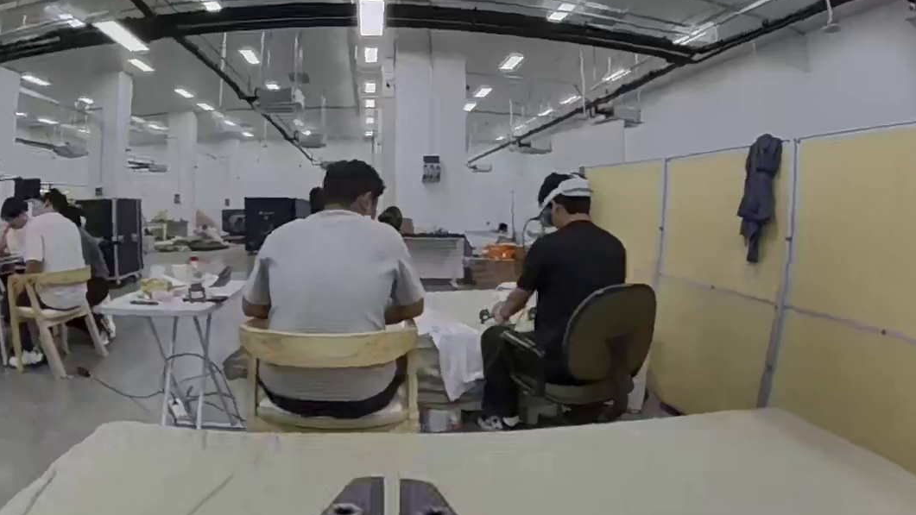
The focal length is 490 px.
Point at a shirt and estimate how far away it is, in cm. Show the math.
Location: (574, 261)
Endpoints: (535, 310), (606, 231)
Apparent size = √((606 − 535)² + (310 − 231)²) = 106 px
Actual size ≈ 41.4 cm
Distance from the camera = focal length × actual size ÷ apparent size = 490 × 41.4 ÷ 106 = 191.4 cm
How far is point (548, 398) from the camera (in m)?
1.820
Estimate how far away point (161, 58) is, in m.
6.784
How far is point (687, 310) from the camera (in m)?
2.230
